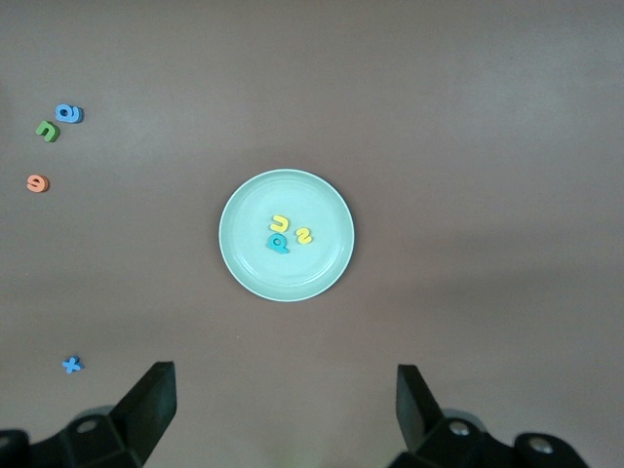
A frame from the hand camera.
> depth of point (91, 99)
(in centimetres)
The depth is 54.3cm.
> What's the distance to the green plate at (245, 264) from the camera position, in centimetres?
Somewhere near 57.7cm.
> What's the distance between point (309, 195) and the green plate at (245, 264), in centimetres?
~14.4cm
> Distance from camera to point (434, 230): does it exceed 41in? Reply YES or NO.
NO.
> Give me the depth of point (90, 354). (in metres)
It's roughly 0.618m from the lens.
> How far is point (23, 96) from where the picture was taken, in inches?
About 21.3in from the camera.
